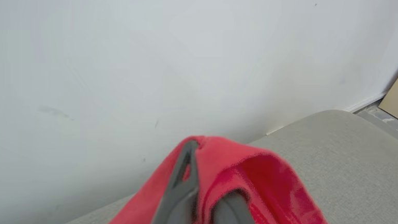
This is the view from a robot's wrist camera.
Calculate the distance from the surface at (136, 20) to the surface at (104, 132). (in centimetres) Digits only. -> 18.3
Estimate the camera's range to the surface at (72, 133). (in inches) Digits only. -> 14.7
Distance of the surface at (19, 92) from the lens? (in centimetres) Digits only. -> 29.8
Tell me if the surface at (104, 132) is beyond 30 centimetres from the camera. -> Yes
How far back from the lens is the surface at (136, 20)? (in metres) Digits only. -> 0.334
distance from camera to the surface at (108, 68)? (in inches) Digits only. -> 13.7
